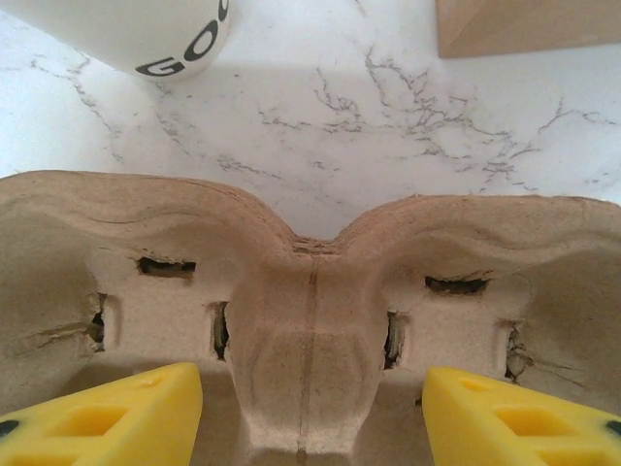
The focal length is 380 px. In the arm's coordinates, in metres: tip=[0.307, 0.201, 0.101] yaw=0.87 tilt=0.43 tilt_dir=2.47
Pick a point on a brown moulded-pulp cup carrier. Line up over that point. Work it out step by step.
Brown moulded-pulp cup carrier: pixel (310, 291)
Going straight down, the gripper lands at: (312, 364)
Gap right in the picture ≈ 0.000 m
Gap up in the picture ≈ 0.020 m
Picture right, in the arm's axes = (cos(yaw), sin(yaw)) = (cos(0.87), sin(0.87)) = (0.645, 0.764)
Picture up, in the arm's axes = (-sin(yaw), cos(yaw)) = (-0.764, 0.645)
Move = gap right × picture right + gap up × picture up = 0.000 × (0.645, 0.764) + 0.020 × (-0.764, 0.645) = (-0.015, 0.013) m
Goal = tip + move = (0.307, 0.201) + (-0.015, 0.013) = (0.292, 0.214) m
Distance to move = √((-0.015)² + 0.013²) = 0.01985 m
Lined up before moving (within 0.02 m)? 0.01985 < 0.02, so yes
